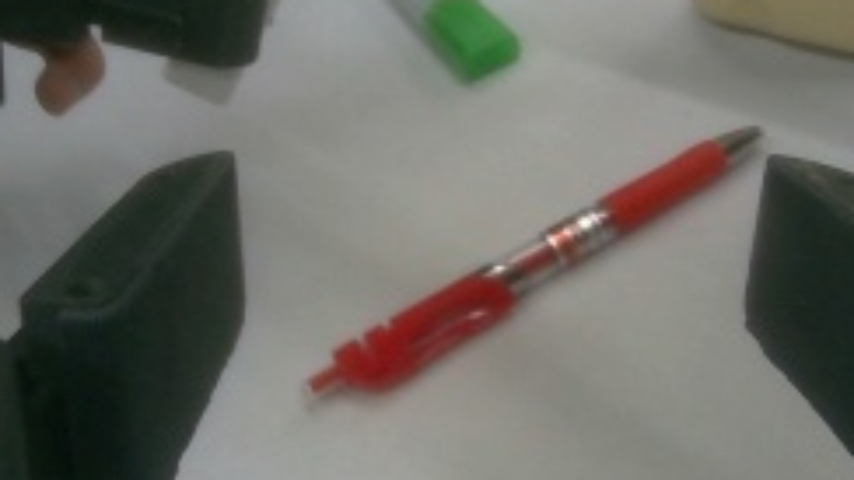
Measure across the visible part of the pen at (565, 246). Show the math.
True span ≈ 14.6 cm
Endpoints: (320, 394), (758, 131)
Span in the image = √((758 - 320)² + (394 - 131)²) = 511 px
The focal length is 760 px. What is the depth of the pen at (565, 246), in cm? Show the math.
Depth = focal length · true span / span in the image = 760 · 14.6 / 511 = 21.7 cm
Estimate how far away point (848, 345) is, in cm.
8.1
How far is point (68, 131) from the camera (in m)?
0.339
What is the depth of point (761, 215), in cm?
9.6
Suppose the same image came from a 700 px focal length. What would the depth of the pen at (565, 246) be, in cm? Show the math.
Depth = focal length · true span / span in the image = 700 · 14.6 / 511 = 20.0 cm
